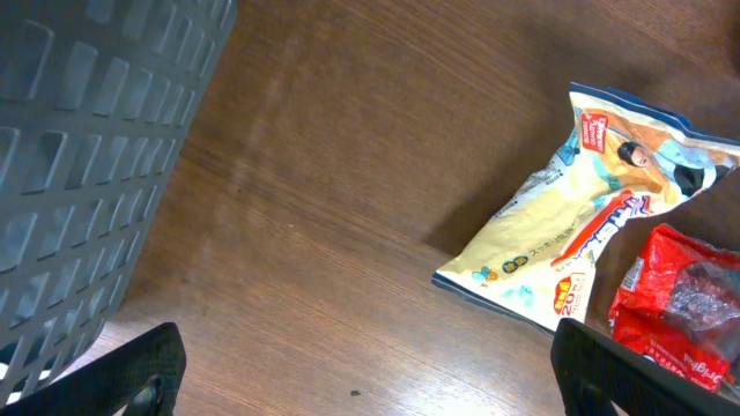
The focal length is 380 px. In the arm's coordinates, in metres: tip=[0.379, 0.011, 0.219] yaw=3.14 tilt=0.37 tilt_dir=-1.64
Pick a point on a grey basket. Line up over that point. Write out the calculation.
Grey basket: pixel (81, 151)
Where the gripper would land: (362, 225)
Error right in the image ≈ -0.126 m
Error up in the image ≈ 0.052 m
Image right, in the arm's axes = (cos(yaw), sin(yaw)) = (cos(3.14), sin(3.14)) = (-1.000, 0.002)
Image up, in the arm's axes = (-sin(yaw), cos(yaw)) = (-0.002, -1.000)
Move = error right × image right + error up × image up = -0.126 × (-1.000, 0.002) + 0.052 × (-0.002, -1.000) = (0.126, -0.052) m
New position = tip + move = (0.379, 0.011) + (0.126, -0.052) = (0.505, -0.041) m
Distance to move = √(0.126² + (-0.052)²) = 0.136 m
Lined up to begin with (within 0.02 m)? 0.136 ≥ 0.02, so no
